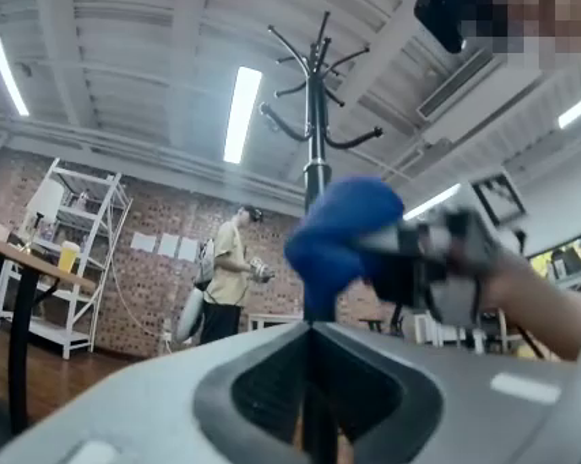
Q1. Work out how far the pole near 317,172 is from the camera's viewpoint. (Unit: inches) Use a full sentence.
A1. The camera sees the pole near 317,172 at a depth of 14.3 in.

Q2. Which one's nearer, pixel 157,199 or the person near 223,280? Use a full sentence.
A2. The nearer to the camera, of pixel 157,199 and the person near 223,280, is the person near 223,280.

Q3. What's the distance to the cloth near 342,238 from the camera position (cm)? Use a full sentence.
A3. The depth of the cloth near 342,238 is 15.6 cm.

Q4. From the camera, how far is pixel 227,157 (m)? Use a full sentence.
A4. Pixel 227,157 has a depth from the camera of 2.117 m.

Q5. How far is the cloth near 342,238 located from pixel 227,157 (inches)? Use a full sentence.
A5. A straight line from the cloth near 342,238 to pixel 227,157 would be 88.5 in long.

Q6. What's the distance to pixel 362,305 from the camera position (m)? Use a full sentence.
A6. The distance from the camera to pixel 362,305 is 3.124 m.

